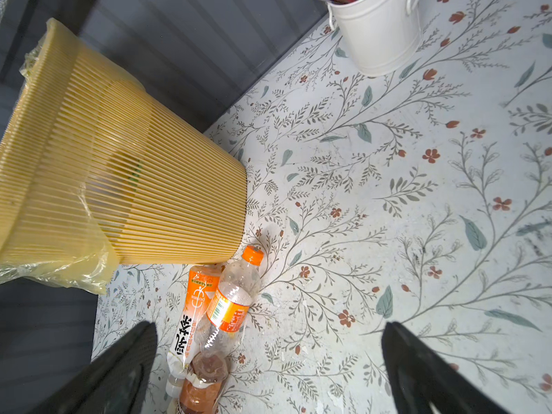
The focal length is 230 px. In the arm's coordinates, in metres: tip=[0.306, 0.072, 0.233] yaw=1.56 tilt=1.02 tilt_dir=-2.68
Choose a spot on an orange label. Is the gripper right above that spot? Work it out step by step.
Orange label: at (225, 314)
Going straight down, the gripper lands at: (385, 315)
Offset right in the image ≈ -0.198 m
Offset up in the image ≈ -0.001 m
Image right, in the arm's axes = (cos(yaw), sin(yaw)) = (cos(1.56), sin(1.56)) = (0.011, 1.000)
Image up, in the arm's axes = (-sin(yaw), cos(yaw)) = (-1.000, 0.011)
Move = offset right × image right + offset up × image up = -0.198 × (0.011, 1.000) + (-0.001) × (-1.000, 0.011) = (-0.001, -0.198) m
New position = tip + move = (0.306, 0.072) + (-0.001, -0.198) = (0.305, -0.126) m
Distance to move = √((-0.001)² + (-0.198)²) = 0.198 m
Lined up (within 0.02 m)? 0.198 ≥ 0.02, so no
